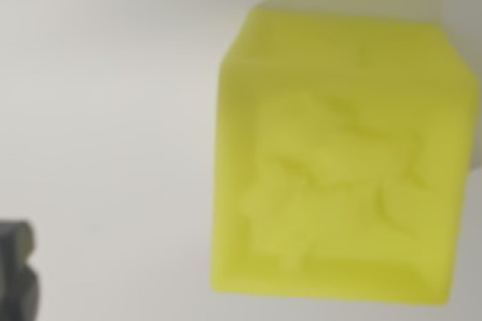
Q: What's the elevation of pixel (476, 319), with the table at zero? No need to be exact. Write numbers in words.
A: zero inches
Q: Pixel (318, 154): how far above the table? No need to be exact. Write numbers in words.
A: two inches
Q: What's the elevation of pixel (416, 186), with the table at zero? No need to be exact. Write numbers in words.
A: two inches
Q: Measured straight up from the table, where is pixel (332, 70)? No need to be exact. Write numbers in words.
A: two inches
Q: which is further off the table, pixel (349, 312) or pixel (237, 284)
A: pixel (237, 284)
